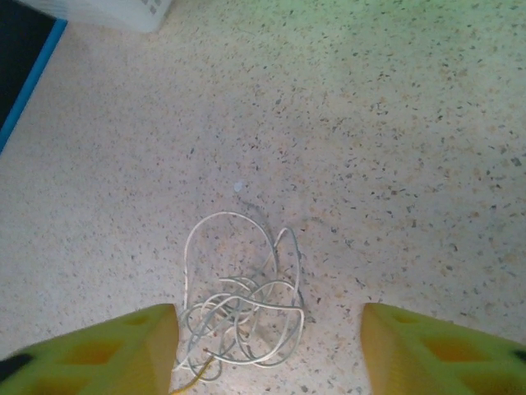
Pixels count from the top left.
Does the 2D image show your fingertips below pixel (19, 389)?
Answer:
no
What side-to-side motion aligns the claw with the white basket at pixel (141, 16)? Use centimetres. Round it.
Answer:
left 13
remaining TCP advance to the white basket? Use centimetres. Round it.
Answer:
31
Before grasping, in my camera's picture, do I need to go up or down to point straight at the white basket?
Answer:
up
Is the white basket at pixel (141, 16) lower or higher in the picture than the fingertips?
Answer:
higher
